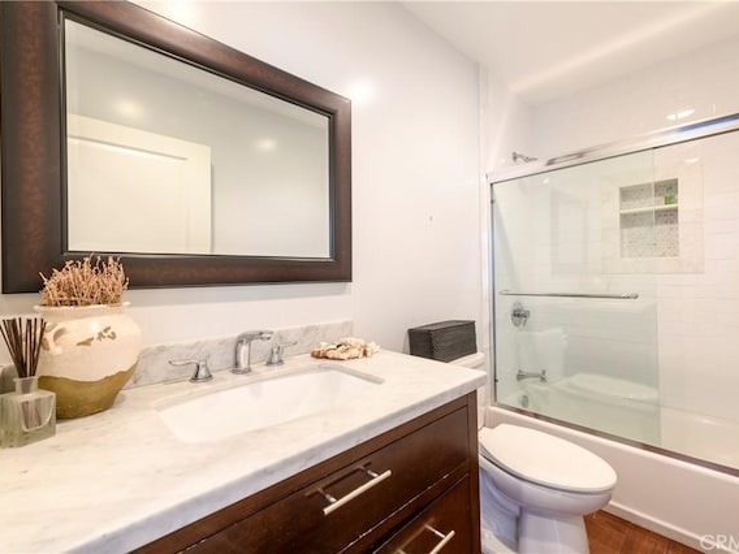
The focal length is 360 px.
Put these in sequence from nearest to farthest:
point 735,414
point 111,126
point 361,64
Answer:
point 111,126 < point 361,64 < point 735,414

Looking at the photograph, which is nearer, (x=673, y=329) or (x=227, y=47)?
(x=227, y=47)

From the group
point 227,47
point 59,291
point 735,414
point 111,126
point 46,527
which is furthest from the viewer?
point 735,414

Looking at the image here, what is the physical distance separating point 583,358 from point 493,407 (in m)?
0.66

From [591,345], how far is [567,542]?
1246mm

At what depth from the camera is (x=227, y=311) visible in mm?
1077

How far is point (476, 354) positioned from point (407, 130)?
1.08 meters

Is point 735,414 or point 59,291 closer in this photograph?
point 59,291

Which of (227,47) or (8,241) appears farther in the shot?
(227,47)

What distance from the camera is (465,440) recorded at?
918mm

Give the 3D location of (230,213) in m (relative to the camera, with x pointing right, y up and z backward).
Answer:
(-0.41, 0.19, -1.09)

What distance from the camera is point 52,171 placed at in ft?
2.65

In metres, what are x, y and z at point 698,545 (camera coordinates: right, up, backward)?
(1.31, -1.07, -1.37)

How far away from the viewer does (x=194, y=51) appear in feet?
3.31

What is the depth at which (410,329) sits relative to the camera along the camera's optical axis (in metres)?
1.52

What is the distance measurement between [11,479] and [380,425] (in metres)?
0.54

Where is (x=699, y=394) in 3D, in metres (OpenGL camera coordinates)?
(1.86, -0.66, -1.94)

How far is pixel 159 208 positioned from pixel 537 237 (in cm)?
206

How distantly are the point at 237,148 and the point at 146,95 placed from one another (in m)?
0.25

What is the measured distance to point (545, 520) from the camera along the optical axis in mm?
1214

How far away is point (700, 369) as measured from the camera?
1.95 metres

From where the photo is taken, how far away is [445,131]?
1.84 metres

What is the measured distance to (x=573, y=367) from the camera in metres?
2.14
